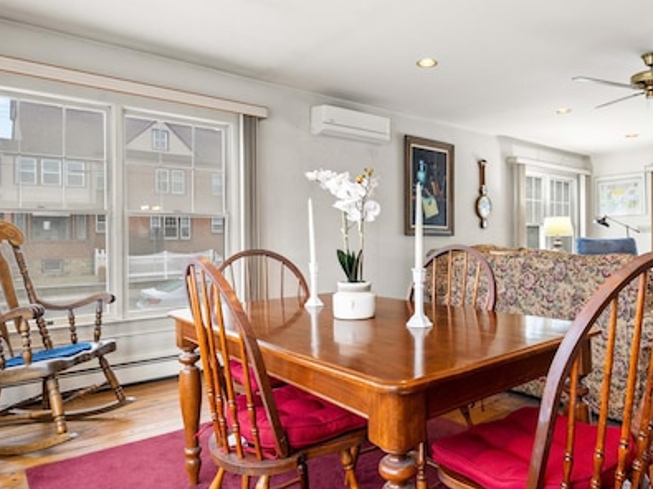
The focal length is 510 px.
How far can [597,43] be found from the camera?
10.1ft

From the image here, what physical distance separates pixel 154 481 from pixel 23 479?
1.86 ft

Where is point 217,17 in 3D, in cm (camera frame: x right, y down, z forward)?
(-62, -134, 307)

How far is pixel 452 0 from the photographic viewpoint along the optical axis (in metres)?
2.66

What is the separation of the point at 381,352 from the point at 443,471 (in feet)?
1.12

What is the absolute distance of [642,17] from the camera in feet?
8.78

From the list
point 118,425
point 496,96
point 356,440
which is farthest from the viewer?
point 496,96

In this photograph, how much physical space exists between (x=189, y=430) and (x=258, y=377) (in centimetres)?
101

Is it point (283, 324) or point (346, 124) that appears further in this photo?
point (346, 124)

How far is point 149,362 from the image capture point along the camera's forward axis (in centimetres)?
379

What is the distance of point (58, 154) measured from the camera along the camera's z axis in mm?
3546

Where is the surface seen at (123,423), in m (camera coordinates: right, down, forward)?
(-1.09, 0.98, 3.01)

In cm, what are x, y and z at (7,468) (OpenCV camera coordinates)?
(-139, 99, 252)

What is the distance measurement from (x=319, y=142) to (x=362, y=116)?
0.47 meters

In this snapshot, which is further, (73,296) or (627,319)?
(73,296)

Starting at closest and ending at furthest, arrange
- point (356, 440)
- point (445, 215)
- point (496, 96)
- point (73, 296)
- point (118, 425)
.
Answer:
1. point (356, 440)
2. point (118, 425)
3. point (73, 296)
4. point (496, 96)
5. point (445, 215)

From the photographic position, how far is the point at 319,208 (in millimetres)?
4587

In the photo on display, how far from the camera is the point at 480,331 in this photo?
1.57 metres

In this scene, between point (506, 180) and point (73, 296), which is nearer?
point (73, 296)

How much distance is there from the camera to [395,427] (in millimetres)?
1102

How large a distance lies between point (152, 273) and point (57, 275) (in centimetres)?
59

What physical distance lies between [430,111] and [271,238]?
2.14 metres

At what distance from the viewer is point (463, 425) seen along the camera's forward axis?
266cm
